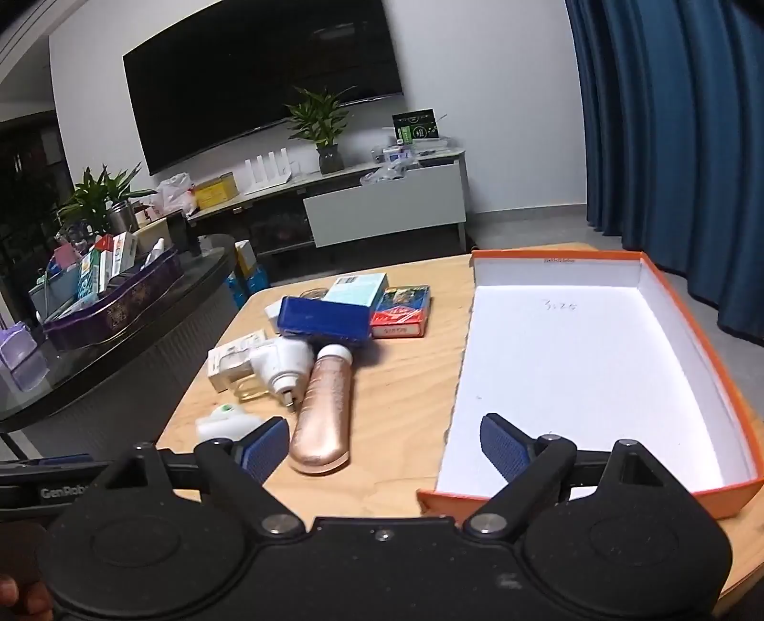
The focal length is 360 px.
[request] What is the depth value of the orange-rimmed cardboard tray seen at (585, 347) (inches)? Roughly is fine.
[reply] About 12 in.
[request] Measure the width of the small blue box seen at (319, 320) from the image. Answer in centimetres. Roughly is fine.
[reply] My estimate is 4 cm.
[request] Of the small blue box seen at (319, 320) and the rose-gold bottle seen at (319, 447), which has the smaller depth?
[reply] The rose-gold bottle is closer to the camera.
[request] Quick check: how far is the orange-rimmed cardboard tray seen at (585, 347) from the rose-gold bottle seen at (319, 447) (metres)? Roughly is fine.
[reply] I'd say 0.26 m.
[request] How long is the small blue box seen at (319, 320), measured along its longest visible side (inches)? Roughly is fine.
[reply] Probably 3 in.
